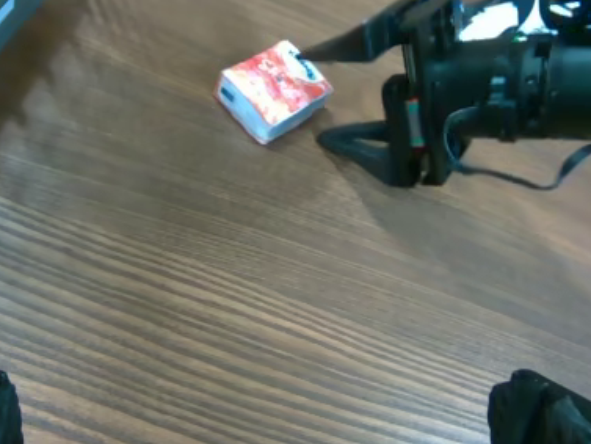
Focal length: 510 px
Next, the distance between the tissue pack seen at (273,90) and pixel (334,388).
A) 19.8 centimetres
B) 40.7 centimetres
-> A
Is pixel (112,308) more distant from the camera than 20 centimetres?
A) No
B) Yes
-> B
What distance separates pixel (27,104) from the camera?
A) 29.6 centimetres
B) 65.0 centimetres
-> A
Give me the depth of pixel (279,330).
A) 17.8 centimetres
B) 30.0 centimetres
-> B
